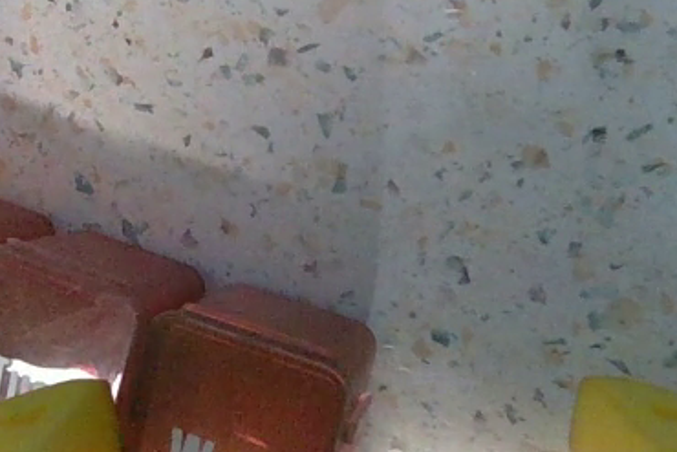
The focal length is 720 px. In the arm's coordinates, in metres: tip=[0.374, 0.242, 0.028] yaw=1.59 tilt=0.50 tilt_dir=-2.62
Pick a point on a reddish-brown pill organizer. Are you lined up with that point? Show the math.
Reddish-brown pill organizer: at (59, 306)
Going straight down, the gripper lands at: (342, 414)
Offset right in the image: about -0.038 m
Offset up in the image: about 0.014 m
Image right, in the arm's axes = (cos(yaw), sin(yaw)) = (cos(1.59), sin(1.59)) = (-0.019, 1.000)
Image up, in the arm's axes = (-sin(yaw), cos(yaw)) = (-1.000, -0.019)
Move = offset right * image right + offset up * image up = -0.038 * (-0.019, 1.000) + 0.014 * (-1.000, -0.019) = (-0.013, -0.038) m
Target = tip + move = (0.374, 0.242) + (-0.013, -0.038) = (0.361, 0.204) m
Distance to move = sqrt((-0.013)^2 + (-0.038)^2) = 0.040 m
Lined up (within 0.02 m)? 0.040 >= 0.02, so no
